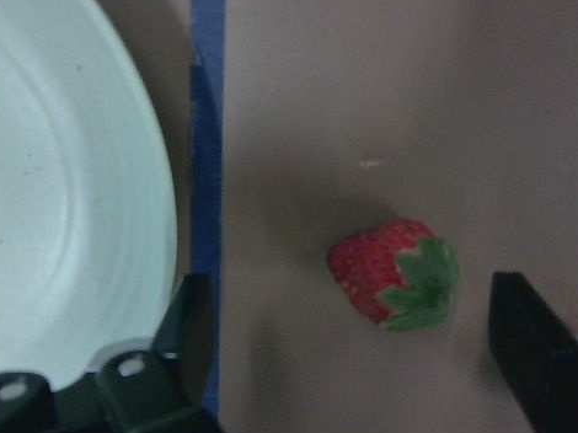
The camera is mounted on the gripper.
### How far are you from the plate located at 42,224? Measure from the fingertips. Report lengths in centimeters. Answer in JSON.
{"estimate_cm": 9.6}

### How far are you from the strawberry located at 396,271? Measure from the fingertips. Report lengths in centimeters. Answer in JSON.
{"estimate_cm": 1.6}

